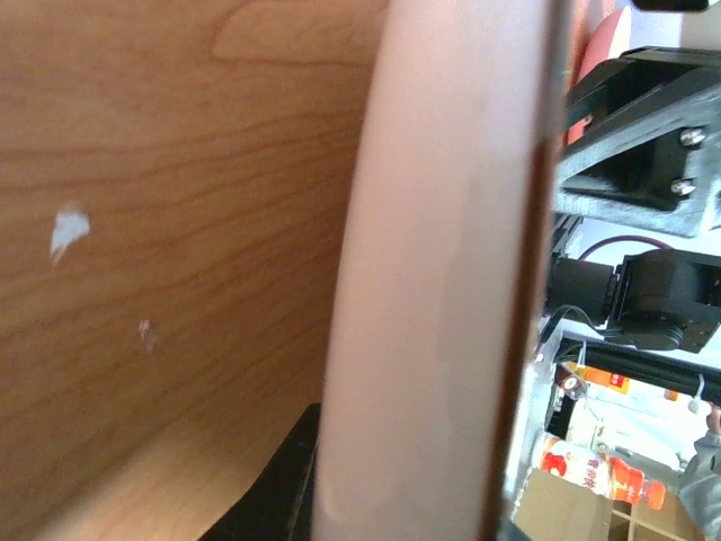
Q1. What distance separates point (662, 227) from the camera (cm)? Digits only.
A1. 18.9

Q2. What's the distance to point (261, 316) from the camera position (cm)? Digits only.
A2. 11.8

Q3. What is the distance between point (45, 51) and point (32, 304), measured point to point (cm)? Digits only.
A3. 3.9

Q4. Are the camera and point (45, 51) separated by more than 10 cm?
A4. no

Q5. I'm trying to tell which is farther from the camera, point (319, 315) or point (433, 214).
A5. point (319, 315)

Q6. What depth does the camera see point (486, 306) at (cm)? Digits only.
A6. 6.4

